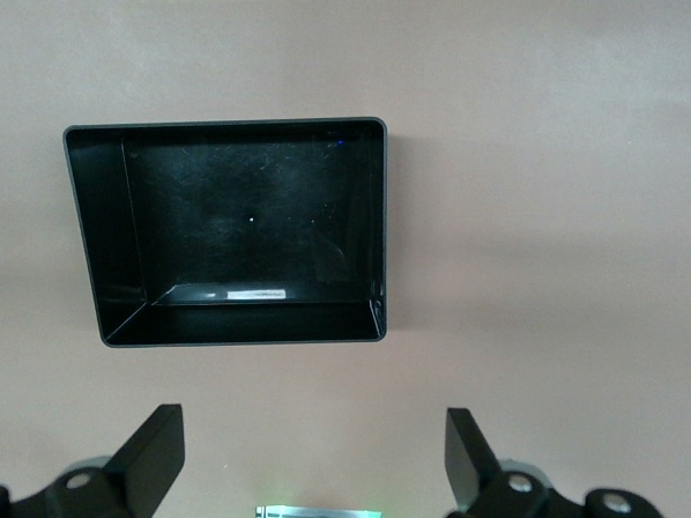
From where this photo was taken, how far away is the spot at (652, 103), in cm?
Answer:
Approximately 53.1 cm.
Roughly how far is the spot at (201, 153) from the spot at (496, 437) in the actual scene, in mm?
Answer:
Approximately 571 mm.
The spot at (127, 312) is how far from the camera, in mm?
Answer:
Approximately 547 mm.
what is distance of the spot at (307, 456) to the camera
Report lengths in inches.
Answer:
Approximately 26.2 in.
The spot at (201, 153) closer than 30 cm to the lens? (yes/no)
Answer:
No.
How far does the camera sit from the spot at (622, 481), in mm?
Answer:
Approximately 681 mm.
